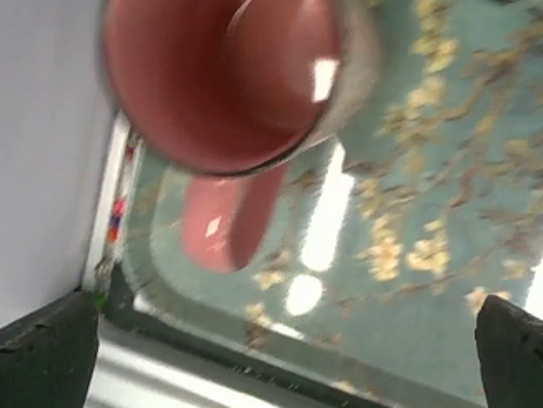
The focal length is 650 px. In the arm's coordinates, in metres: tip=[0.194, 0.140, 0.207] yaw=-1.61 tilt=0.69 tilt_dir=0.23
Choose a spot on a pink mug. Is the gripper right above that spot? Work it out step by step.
Pink mug: pixel (242, 55)
Where the gripper would land: (365, 184)
Error right in the picture ≈ -0.064 m
Error up in the picture ≈ 0.063 m
Picture right, in the arm's axes = (cos(yaw), sin(yaw)) = (cos(-1.61), sin(-1.61)) = (-0.039, -0.999)
Picture up, in the arm's axes = (-sin(yaw), cos(yaw)) = (0.999, -0.039)
Move = error right * picture right + error up * picture up = -0.064 * (-0.039, -0.999) + 0.063 * (0.999, -0.039) = (0.065, 0.061) m
Goal = tip + move = (0.194, 0.140) + (0.065, 0.061) = (0.259, 0.201) m
Distance to move = sqrt(0.065^2 + 0.061^2) = 0.089 m
Lined up (within 0.02 m)? 0.089 >= 0.02, so no
